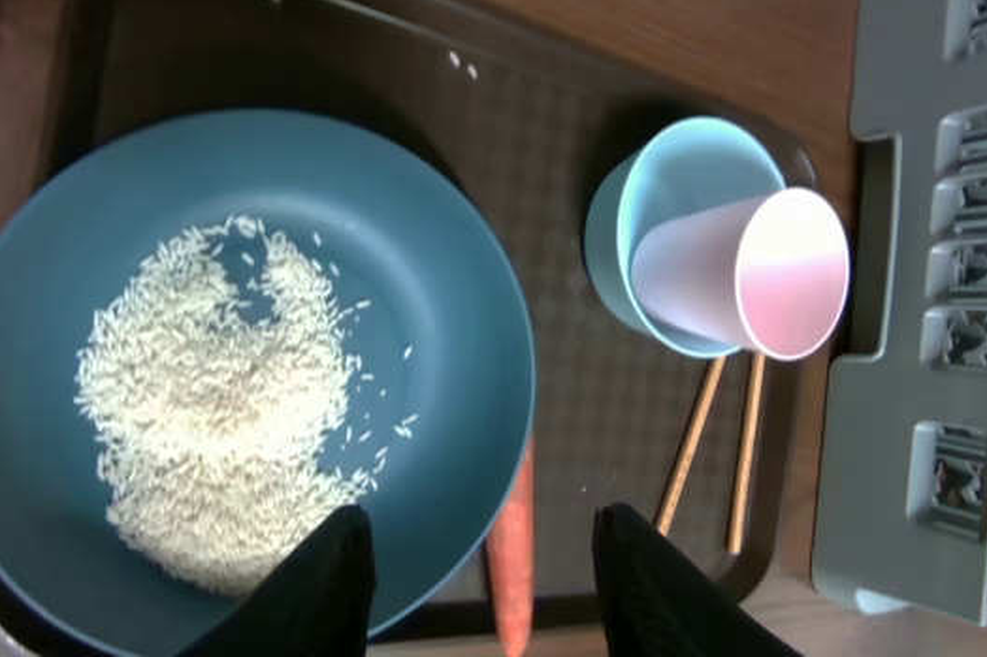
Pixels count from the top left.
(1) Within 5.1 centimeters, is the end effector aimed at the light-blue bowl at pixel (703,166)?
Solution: no
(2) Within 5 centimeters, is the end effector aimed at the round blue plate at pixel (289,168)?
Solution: no
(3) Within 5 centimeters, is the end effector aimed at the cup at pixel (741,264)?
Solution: no
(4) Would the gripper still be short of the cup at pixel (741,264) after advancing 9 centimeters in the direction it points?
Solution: yes
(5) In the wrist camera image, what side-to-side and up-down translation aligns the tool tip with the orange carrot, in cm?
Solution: right 1.3 centimeters, then down 14.0 centimeters
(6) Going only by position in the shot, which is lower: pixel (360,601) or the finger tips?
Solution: pixel (360,601)
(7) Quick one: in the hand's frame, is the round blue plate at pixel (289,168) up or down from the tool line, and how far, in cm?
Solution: up 2.0 centimeters
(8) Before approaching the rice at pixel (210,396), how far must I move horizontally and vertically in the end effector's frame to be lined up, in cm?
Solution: left 11.0 centimeters, then down 6.3 centimeters
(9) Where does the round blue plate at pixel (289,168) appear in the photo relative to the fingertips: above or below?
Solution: above
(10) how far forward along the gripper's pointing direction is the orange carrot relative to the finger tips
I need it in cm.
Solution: 13.6 centimeters
